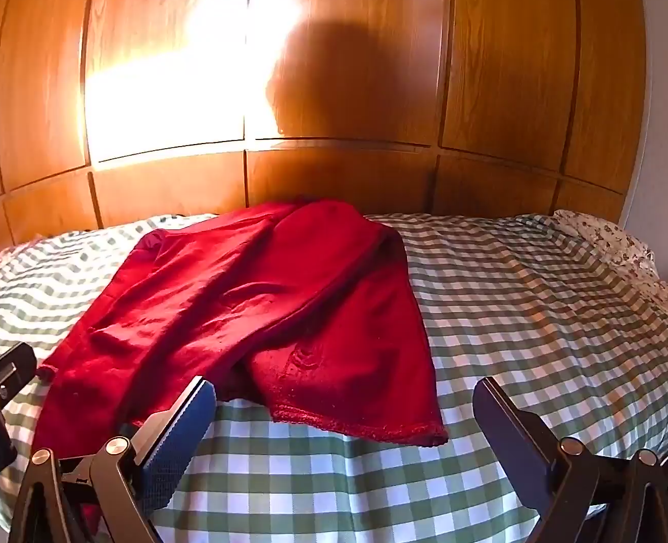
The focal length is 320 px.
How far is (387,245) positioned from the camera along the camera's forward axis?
1.429 ft

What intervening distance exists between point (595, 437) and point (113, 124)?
933 millimetres

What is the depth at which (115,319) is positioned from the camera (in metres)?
0.286

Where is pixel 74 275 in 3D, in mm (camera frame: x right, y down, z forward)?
(-433, -4, 396)

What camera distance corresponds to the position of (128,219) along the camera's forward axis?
2.075ft

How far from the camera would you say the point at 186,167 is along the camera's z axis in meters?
0.596

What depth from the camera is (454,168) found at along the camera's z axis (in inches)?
25.45

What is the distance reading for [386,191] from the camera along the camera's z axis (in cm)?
66.4

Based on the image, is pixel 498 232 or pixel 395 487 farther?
pixel 498 232

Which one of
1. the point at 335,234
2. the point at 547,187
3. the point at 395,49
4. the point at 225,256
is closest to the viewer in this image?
the point at 225,256

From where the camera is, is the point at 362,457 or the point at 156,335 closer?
the point at 362,457

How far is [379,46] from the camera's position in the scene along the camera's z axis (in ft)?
1.659

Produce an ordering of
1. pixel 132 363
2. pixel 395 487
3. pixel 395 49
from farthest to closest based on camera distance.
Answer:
pixel 395 49 > pixel 132 363 > pixel 395 487

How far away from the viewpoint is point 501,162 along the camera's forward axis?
25.25 inches

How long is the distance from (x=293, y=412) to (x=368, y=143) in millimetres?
556

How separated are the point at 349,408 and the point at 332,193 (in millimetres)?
520

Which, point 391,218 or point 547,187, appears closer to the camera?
point 391,218

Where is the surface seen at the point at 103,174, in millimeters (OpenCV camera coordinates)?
(-538, -237, 569)

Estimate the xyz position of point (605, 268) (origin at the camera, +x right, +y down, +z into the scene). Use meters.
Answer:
(0.535, -0.019, 0.455)

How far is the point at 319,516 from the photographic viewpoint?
157 mm

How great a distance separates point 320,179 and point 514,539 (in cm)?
65.0

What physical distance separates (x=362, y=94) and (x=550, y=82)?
481mm

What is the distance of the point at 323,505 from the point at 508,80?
0.806 meters
